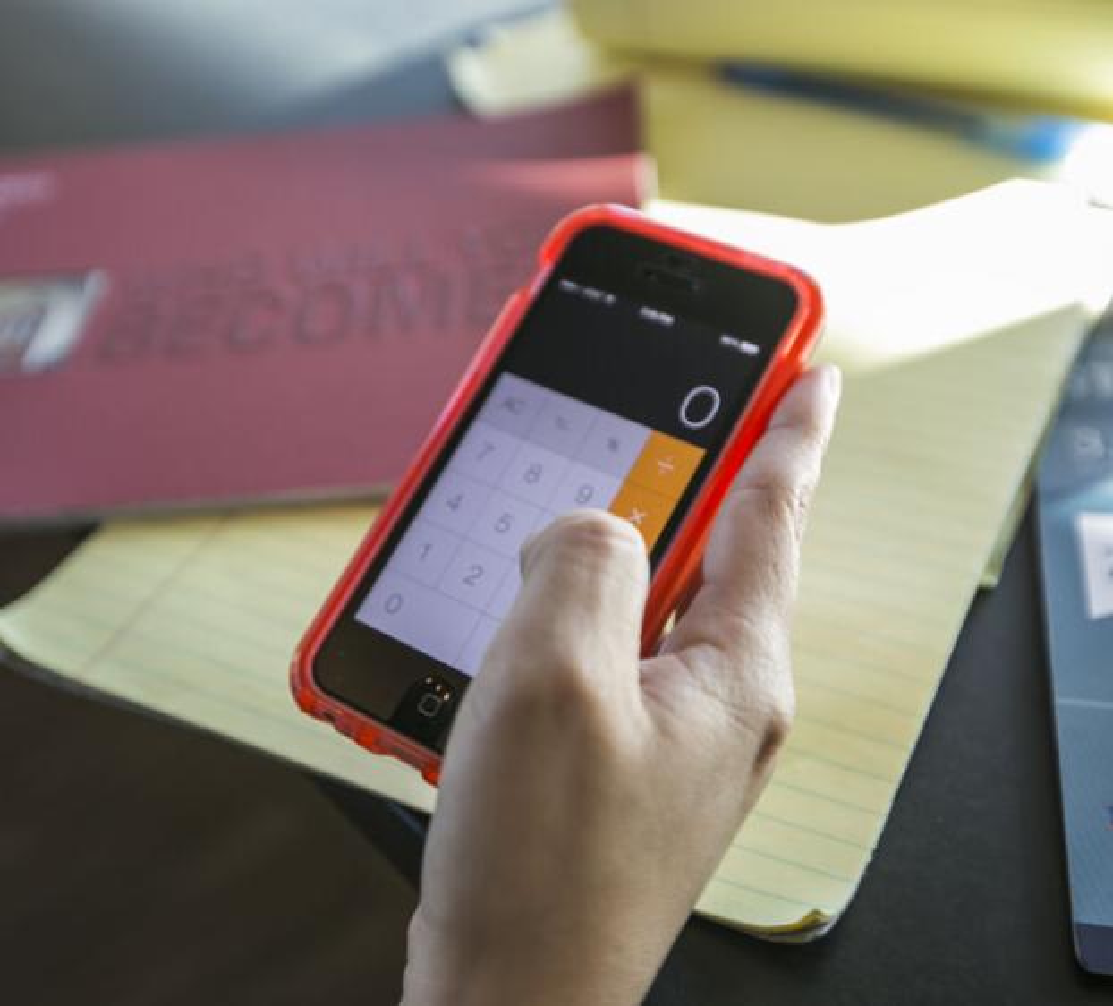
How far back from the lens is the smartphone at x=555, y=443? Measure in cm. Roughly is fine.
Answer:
40 centimeters.
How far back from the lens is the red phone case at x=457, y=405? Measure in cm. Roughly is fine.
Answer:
41 centimeters.
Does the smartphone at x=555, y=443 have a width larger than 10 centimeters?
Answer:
No.
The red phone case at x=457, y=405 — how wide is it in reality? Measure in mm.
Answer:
64 millimeters.
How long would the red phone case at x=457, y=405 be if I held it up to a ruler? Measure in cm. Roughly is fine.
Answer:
14 centimeters.
